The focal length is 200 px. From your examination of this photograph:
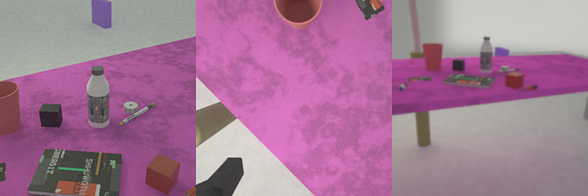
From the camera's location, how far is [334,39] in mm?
486

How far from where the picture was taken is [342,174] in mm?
534

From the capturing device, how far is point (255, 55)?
1.651 ft

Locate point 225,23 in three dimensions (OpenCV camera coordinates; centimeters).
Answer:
(-16.2, -17.8, 49.7)

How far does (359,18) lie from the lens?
18.75 inches

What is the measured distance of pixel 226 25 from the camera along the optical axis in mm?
498

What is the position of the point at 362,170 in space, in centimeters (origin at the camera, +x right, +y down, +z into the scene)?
(18.6, 19.6, 52.9)

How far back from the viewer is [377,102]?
50.1cm

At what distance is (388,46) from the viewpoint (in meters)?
0.481

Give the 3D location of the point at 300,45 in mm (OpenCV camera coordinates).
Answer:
(17, -129, 494)

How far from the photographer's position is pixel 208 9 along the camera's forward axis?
19.49 inches

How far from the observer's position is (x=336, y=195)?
1.781ft
